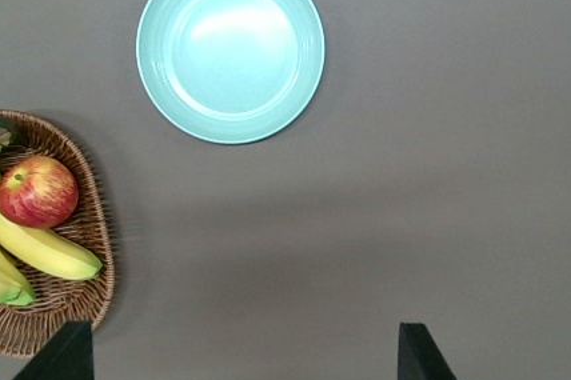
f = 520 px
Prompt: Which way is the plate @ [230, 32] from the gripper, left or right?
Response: left

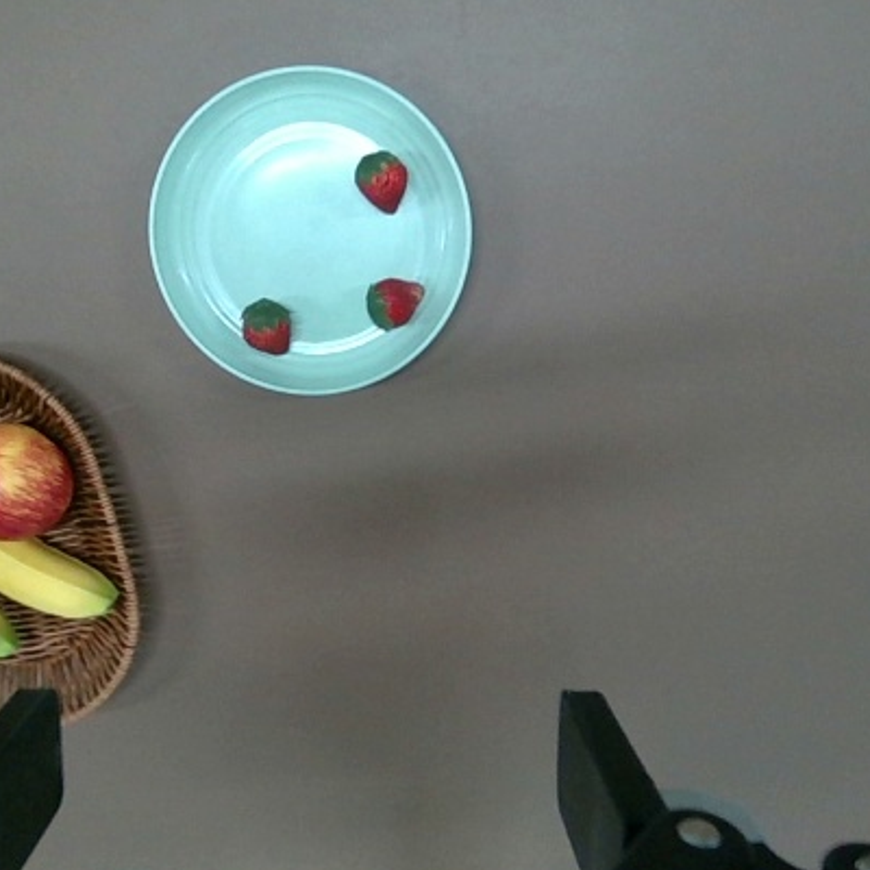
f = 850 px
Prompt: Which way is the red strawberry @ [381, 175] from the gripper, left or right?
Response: right

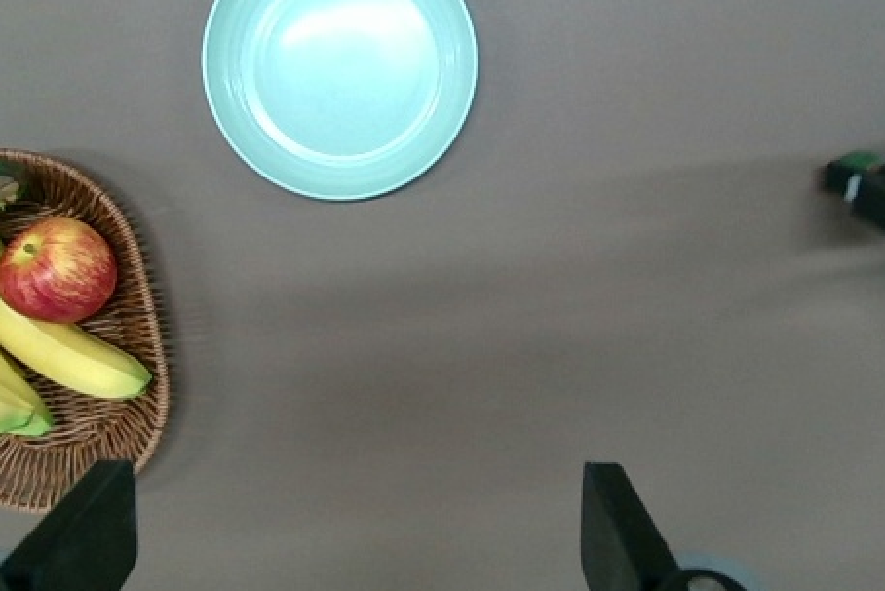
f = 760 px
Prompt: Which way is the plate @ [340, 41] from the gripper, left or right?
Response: left

